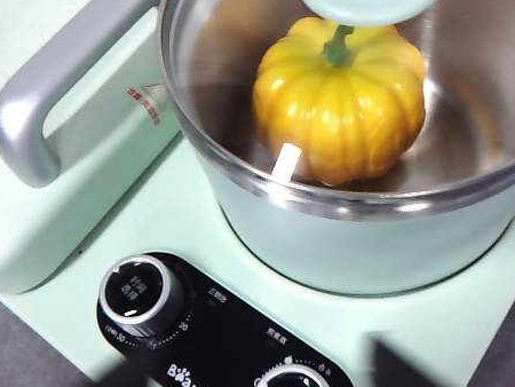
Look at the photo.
Can I get the width of the knob located at x=141, y=293?
(a) 0.066 metres
(b) 0.016 metres
(c) 0.032 metres

c

Compute the depth of the knob located at x=141, y=293 in camera coordinates.
(a) 0.229 metres
(b) 0.366 metres
(c) 0.143 metres

a

